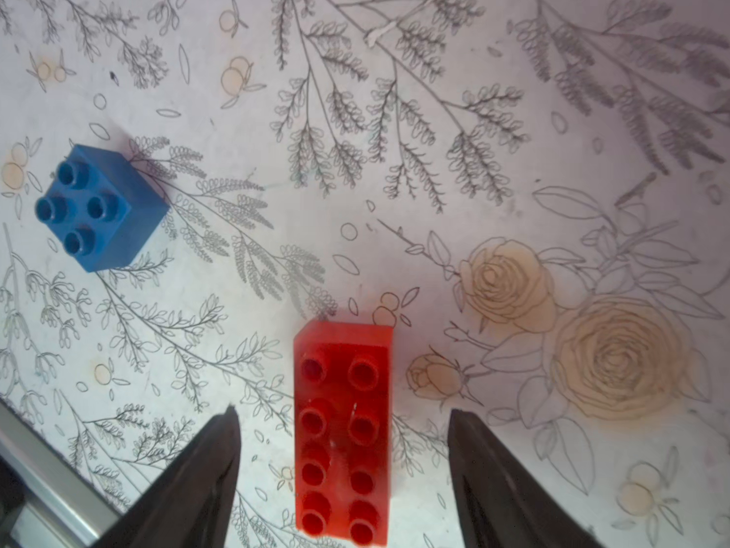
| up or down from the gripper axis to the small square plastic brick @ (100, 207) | Up |
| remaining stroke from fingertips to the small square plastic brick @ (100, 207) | 49 mm |
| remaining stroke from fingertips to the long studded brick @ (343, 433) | 7 mm |
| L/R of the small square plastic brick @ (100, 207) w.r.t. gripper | Left |
